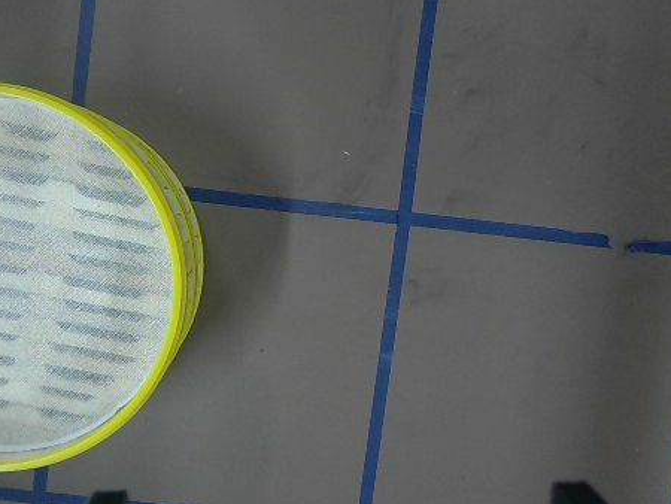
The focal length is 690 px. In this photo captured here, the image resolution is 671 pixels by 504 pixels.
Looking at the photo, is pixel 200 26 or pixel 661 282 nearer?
pixel 200 26

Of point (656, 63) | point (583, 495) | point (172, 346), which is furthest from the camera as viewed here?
point (656, 63)

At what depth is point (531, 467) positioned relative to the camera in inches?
21.03

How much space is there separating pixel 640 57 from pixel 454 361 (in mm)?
260

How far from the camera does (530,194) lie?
515 millimetres

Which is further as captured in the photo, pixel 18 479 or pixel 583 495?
pixel 18 479

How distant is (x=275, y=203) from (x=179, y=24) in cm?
14.4

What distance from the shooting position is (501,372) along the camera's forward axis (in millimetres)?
525

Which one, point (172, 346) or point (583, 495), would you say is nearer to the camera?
point (583, 495)

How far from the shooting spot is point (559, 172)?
1.690 ft

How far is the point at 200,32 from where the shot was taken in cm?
48.4

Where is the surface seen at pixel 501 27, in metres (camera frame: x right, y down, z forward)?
(0.119, -0.161, 0.502)

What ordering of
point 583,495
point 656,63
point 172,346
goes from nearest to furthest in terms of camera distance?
point 583,495 → point 172,346 → point 656,63

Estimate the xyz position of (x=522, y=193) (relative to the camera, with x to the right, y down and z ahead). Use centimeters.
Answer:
(13.7, -4.3, 51.4)

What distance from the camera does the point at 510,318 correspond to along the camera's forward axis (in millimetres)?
522

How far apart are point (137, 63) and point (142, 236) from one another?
148 mm

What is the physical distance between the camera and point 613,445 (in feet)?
1.765

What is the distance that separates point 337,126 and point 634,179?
22.2cm

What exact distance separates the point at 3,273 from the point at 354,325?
243mm

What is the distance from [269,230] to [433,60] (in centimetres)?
17.0

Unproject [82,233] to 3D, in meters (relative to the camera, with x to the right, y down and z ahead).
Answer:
(-0.152, -0.011, 0.406)

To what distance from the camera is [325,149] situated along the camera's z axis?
499 mm

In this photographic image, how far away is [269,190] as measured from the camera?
49.8 cm
